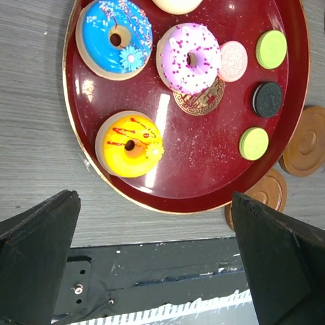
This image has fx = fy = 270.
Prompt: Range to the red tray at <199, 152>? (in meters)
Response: 0.330 meters

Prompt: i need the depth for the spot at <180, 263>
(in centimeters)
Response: 37.1 centimeters

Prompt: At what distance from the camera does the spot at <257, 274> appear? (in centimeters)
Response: 11.2 centimeters

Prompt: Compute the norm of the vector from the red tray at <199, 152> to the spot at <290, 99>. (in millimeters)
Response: 149 millimeters

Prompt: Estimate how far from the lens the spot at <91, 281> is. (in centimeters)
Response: 31.8 centimeters

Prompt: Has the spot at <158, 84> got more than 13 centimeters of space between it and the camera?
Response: yep

